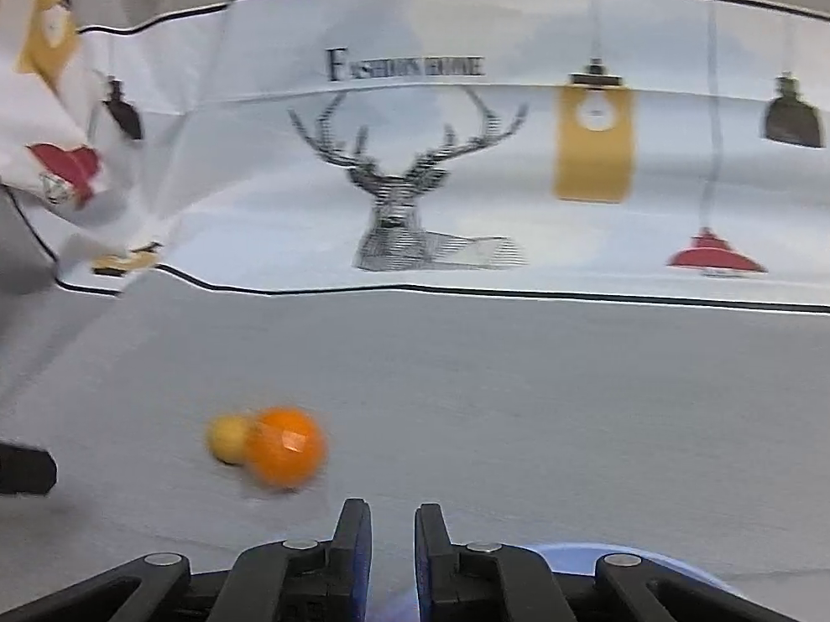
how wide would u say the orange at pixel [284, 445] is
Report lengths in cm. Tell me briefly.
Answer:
About 3.7 centimeters, judging by the image.
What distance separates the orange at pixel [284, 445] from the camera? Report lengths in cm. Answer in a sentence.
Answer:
The orange at pixel [284, 445] sits about 29.0 centimeters away.
